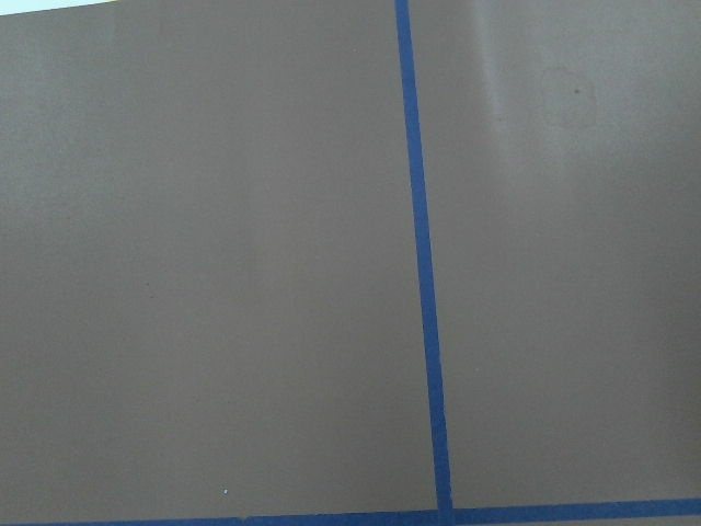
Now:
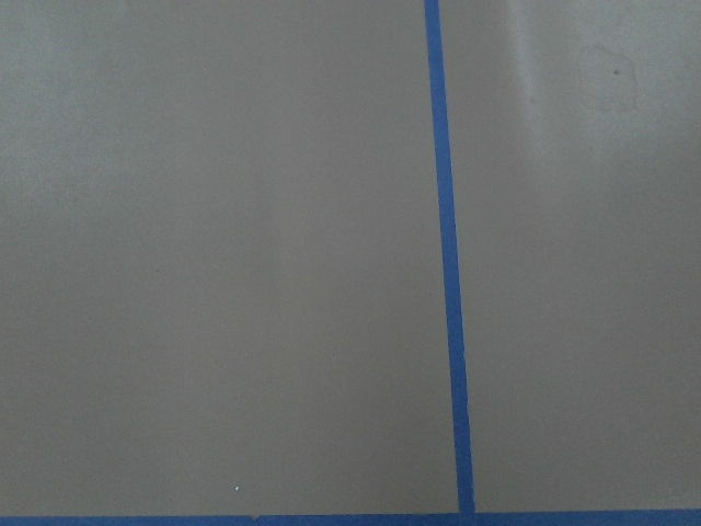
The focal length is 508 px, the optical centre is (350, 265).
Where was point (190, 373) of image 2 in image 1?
[179, 381]
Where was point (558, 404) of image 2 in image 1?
[528, 404]
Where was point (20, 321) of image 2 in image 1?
[15, 335]
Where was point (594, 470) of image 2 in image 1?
[564, 466]
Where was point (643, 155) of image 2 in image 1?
[603, 168]
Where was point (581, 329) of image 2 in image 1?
[548, 332]
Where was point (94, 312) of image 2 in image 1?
[87, 325]
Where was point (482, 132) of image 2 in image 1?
[453, 148]
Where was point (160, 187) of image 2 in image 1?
[149, 205]
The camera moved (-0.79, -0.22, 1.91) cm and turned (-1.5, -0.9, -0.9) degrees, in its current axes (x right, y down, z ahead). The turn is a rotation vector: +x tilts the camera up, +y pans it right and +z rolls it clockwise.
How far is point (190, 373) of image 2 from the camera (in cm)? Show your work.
In image 1: (179, 381)
Lens distortion: small
With the camera's turn undone = (179, 381) rotated by (1.5, 0.9, 0.9) degrees = (187, 364)
Disparity in y = 364 - 373 = -9 px, too small to triangulate
Depth ~ 34.4 cm
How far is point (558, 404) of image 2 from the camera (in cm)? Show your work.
In image 1: (528, 404)
Lens distortion: small
With the camera's turn undone = (528, 404) rotated by (1.5, 0.9, 0.9) degrees = (534, 393)
Disparity in x = 534 - 558 = -24 px
Pixels from centre = 534 - 350 = 184 px
Depth = (focal length * move right - pixels from centre * move ahead) / disparity = (508 * (-0.79) - 184 * 1.91) / (-24) = (-401.32 - 351.44) / (-24) = -752.76 / (-24) = 31.4 cm
